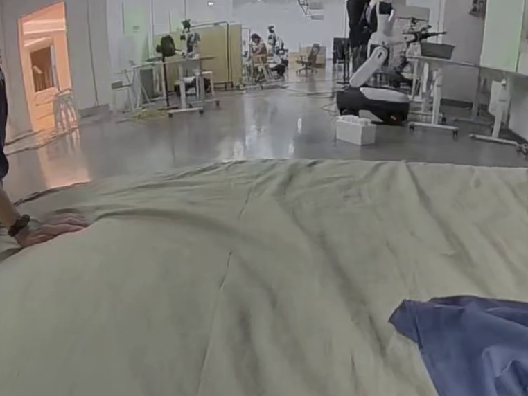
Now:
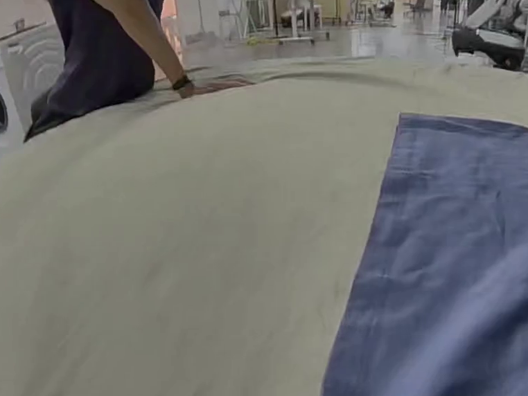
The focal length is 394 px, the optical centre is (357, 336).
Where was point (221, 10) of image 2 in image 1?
[114, 82]
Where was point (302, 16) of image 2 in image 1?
[193, 84]
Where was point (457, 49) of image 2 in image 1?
[341, 109]
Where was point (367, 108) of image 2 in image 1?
[168, 283]
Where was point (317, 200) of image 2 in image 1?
out of view
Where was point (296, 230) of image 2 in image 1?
out of view
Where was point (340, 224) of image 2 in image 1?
out of view
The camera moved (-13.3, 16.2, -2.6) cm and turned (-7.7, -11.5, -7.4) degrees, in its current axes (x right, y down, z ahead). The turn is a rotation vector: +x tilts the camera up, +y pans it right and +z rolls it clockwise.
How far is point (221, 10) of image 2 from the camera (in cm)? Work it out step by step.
In image 1: (114, 82)
Lens distortion: too large to triangulate
Depth by eye ≈ 458.7 cm
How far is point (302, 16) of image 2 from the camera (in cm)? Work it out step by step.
In image 1: (193, 84)
Lens distortion: too large to triangulate
Depth by eye ≈ 472.0 cm
